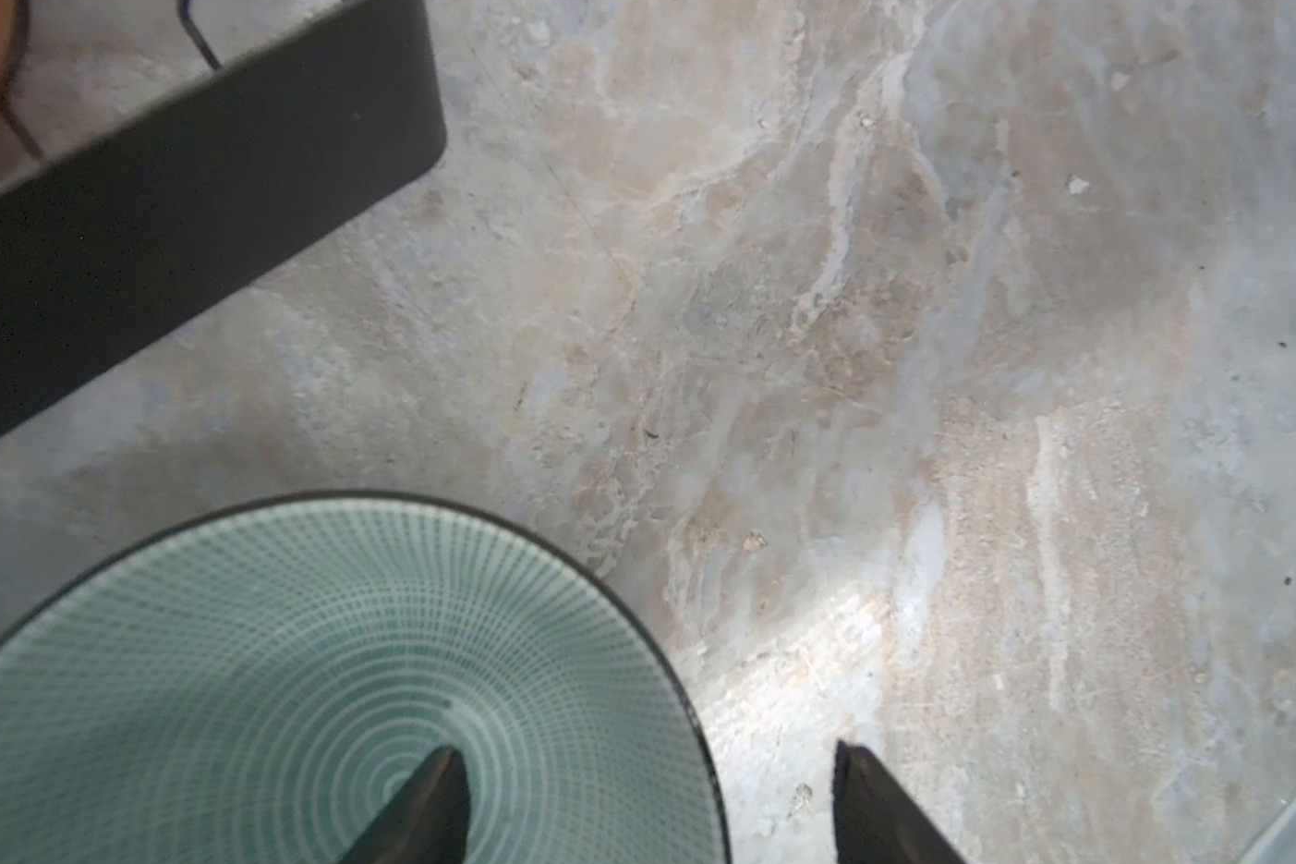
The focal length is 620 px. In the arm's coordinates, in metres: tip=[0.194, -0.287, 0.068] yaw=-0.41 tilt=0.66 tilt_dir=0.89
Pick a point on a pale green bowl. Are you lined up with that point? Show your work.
Pale green bowl: pixel (264, 730)
Going straight down, the gripper lands at: (611, 688)
Error right in the image ≈ -0.068 m
Error up in the image ≈ 0.000 m
Image right, in the arm's axes = (cos(yaw), sin(yaw)) = (cos(-0.41), sin(-0.41)) = (0.917, -0.399)
Image up, in the arm's axes = (-sin(yaw), cos(yaw)) = (0.399, 0.917)
Move = error right · image right + error up · image up = -0.068 · (0.917, -0.399) + 0.000 · (0.399, 0.917) = (-0.062, 0.027) m
Target = tip + move = (0.194, -0.287) + (-0.062, 0.027) = (0.132, -0.260) m
Distance to move = √((-0.062)² + 0.027²) = 0.068 m
Lined up (within 0.02 m)? 0.068 ≥ 0.02, so no
